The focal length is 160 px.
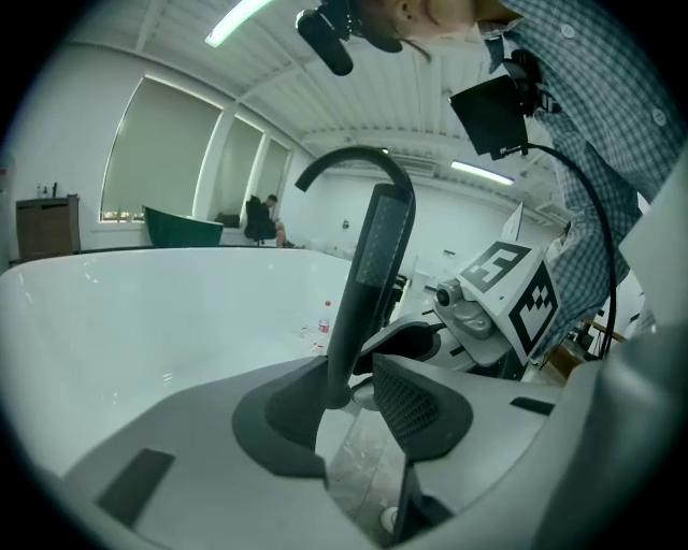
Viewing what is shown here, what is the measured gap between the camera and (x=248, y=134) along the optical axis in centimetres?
236.0

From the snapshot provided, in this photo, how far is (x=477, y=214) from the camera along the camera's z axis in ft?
10.751

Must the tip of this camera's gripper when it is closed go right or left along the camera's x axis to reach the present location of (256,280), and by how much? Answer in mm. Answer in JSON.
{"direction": "left", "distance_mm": 494}

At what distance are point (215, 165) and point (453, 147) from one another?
165.47 inches

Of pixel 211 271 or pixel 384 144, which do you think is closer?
pixel 211 271

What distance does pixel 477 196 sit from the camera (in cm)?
299.6

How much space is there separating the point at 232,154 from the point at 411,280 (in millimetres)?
4811

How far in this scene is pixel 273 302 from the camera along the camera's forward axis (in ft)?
2.951

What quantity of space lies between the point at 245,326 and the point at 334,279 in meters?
0.623

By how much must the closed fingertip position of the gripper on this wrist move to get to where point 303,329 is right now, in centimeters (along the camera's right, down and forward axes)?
(-29.9, 31.0, 87.8)

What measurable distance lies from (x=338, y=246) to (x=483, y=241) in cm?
395.8

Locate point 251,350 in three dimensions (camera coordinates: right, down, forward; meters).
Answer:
(-0.508, 0.406, 0.718)

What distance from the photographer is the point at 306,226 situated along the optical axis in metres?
4.713

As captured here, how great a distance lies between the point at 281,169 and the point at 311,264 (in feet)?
11.707

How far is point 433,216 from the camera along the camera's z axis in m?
3.721

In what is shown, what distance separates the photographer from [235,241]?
2961 mm

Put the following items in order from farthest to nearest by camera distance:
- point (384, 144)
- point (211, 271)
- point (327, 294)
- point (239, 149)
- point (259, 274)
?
point (384, 144) > point (239, 149) > point (327, 294) > point (259, 274) > point (211, 271)

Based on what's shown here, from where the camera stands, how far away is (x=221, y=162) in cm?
220.3

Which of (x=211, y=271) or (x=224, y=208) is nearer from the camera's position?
(x=211, y=271)

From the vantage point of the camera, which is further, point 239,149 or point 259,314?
point 239,149

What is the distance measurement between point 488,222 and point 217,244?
18.891ft

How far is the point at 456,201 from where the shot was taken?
135.20 inches

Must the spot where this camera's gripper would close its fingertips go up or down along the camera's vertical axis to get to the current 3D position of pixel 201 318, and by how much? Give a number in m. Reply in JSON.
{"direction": "down", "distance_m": 0.139}

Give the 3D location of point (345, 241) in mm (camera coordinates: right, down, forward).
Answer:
(-97, -932, 4675)

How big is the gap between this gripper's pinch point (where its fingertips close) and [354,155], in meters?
0.260

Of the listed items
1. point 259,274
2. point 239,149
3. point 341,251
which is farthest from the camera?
point 341,251

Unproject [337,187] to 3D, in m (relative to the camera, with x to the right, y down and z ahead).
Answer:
(-0.357, -2.565, 4.507)
